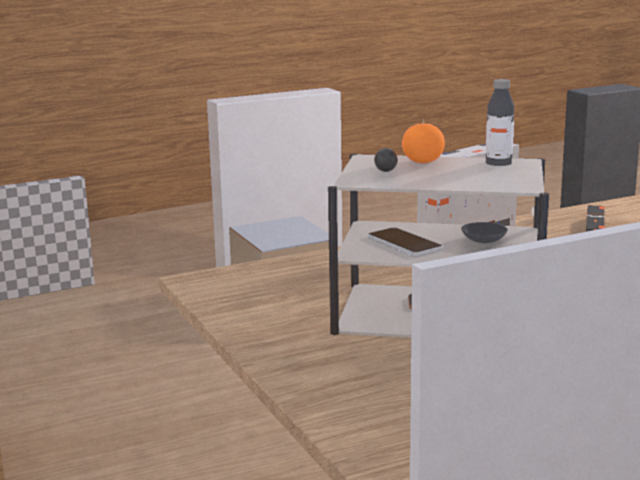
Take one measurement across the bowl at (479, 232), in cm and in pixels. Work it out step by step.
Physical size ≈ 8.2 cm
Edges: (463, 232), (506, 232)
Apparent size = 506 - 463 = 43 px
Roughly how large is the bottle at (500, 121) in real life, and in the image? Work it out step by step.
Physical size ≈ 16.2 cm
Edges: (500, 79), (500, 165)
Apparent size = 165 - 79 = 86 px
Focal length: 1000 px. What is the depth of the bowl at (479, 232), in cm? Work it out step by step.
Distance from the camera = focal length · physical size / apparent size = 1000 · 8.2 / 43 = 190.7 cm
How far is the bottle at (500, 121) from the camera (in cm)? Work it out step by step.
Distance from the camera = focal length · physical size / apparent size = 1000 · 16.2 / 86 = 188.4 cm
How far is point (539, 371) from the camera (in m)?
1.210
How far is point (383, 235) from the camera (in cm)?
193.8
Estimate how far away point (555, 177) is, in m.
5.871
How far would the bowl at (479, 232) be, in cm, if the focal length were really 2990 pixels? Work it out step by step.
Distance from the camera = focal length · physical size / apparent size = 2990 · 8.2 / 43 = 570.2 cm
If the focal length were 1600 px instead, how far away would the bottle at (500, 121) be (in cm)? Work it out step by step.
Distance from the camera = focal length · physical size / apparent size = 1600 · 16.2 / 86 = 301.4 cm
